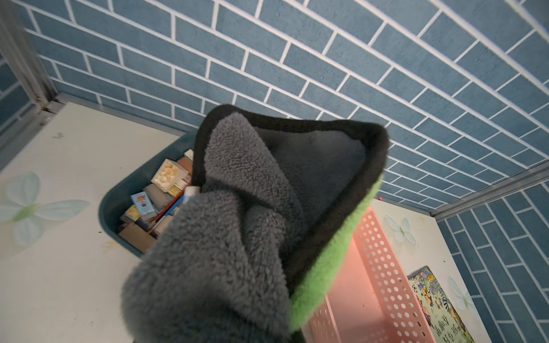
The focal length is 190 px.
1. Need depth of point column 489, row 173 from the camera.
The camera is 21.5 in from point column 489, row 173.
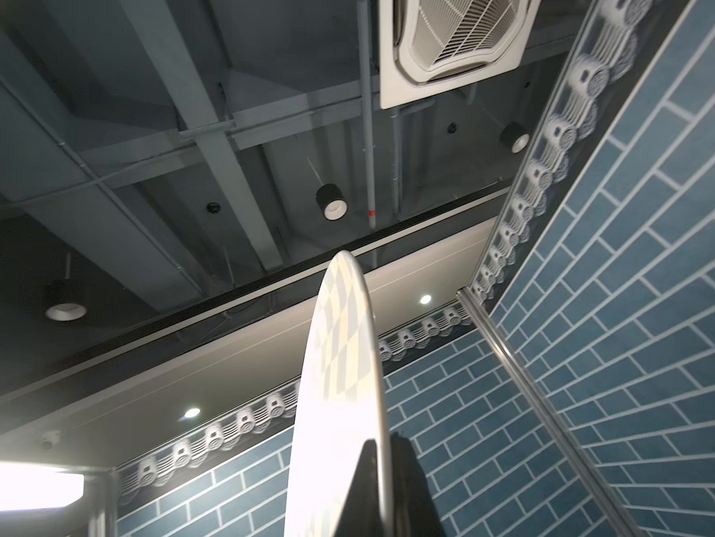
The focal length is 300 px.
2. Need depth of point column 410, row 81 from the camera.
The camera is 57.6 in from point column 410, row 81.
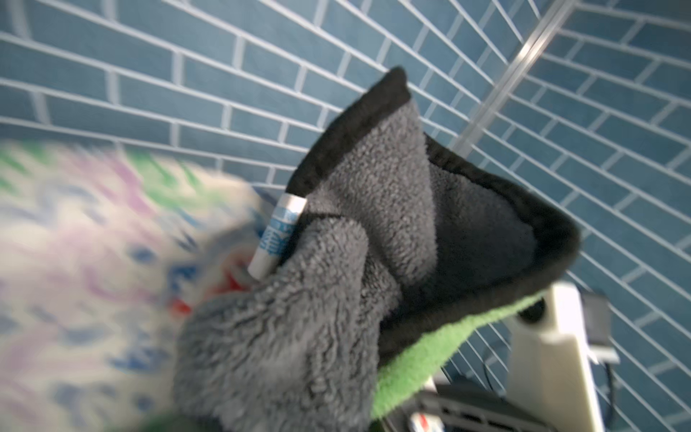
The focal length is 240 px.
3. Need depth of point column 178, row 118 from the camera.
The camera is 12.4 in from point column 178, row 118.
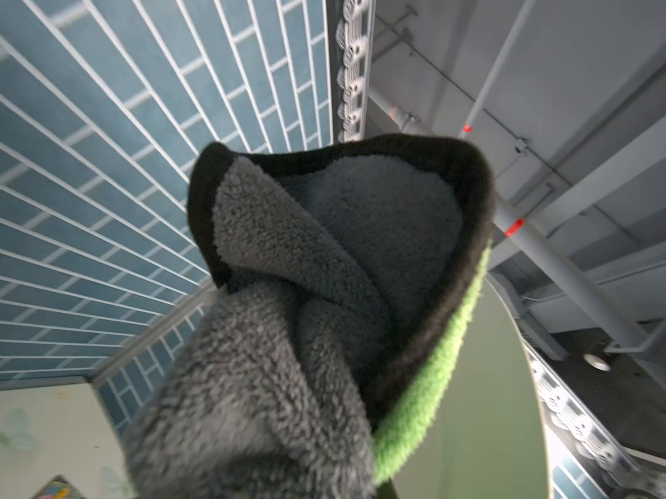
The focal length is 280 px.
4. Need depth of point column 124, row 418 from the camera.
The camera is 27.8 in from point column 124, row 418.
